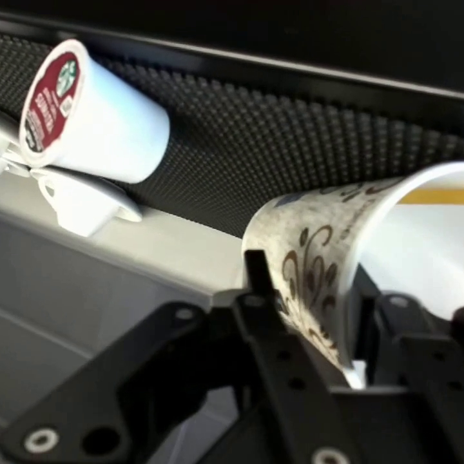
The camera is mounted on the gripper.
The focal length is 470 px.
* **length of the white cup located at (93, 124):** 0.06 metres
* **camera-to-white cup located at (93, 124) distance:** 0.17 metres
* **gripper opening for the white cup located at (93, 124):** 0.04 metres
